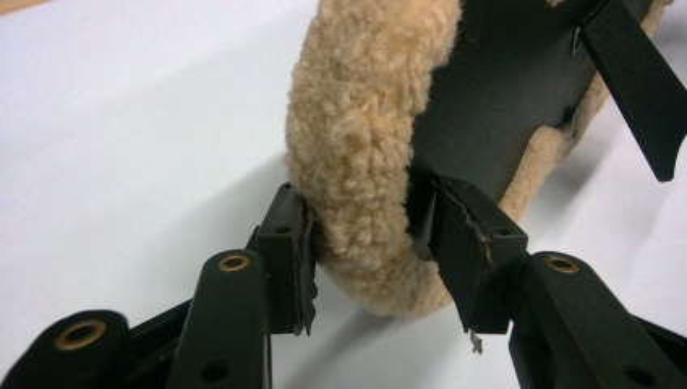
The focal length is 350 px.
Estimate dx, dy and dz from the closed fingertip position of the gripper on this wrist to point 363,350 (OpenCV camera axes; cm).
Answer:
(-0.2, 5.8, 2.3)

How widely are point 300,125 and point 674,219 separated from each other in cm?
20.4

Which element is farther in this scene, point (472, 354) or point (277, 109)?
point (277, 109)

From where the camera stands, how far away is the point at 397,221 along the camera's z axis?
8.8 cm

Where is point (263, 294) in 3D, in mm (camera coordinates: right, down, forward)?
(-14, 18, 62)

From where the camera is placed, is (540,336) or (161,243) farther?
(161,243)

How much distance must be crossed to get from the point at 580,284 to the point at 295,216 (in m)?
0.057

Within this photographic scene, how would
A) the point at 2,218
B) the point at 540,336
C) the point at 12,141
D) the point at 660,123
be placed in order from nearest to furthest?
the point at 540,336 < the point at 660,123 < the point at 2,218 < the point at 12,141

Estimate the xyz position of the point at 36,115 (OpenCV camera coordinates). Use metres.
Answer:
(-0.175, -0.045, 0.198)

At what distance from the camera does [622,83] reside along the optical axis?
0.132 m

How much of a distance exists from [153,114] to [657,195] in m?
0.283

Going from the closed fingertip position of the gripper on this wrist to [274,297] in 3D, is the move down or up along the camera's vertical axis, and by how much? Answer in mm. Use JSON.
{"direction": "down", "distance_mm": 20}

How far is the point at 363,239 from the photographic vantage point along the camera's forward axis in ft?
0.280

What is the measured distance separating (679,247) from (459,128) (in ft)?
0.500

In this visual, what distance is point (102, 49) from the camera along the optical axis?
23.8cm

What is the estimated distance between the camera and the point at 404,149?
81 millimetres

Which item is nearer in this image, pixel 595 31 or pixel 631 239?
pixel 595 31

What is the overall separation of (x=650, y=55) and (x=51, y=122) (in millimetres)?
290

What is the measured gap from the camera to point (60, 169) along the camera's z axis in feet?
0.582

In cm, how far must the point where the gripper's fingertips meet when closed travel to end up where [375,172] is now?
3.3

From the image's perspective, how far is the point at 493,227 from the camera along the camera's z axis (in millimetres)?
75

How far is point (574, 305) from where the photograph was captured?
5.7 centimetres

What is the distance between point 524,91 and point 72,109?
0.776ft

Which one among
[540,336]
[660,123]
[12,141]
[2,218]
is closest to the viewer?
[540,336]

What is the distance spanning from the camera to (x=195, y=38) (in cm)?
25.0

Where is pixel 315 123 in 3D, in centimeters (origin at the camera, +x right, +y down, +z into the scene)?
(-0.7, -1.6, 8.1)

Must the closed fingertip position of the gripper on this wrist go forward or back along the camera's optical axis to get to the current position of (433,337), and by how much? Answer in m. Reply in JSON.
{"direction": "forward", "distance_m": 0.027}
